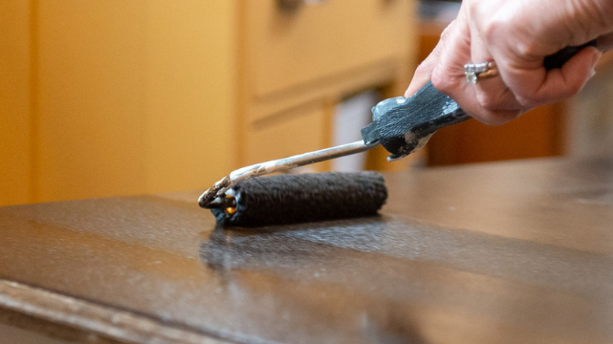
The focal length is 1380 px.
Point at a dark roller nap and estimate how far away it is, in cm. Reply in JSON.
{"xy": [305, 199], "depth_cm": 82.3}
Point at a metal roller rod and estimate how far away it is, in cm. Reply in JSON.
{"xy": [280, 167], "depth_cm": 81.9}
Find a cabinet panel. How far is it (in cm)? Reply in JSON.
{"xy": [90, 88], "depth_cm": 123.6}
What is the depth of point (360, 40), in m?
1.495
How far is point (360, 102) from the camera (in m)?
1.588
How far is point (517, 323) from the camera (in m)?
0.670
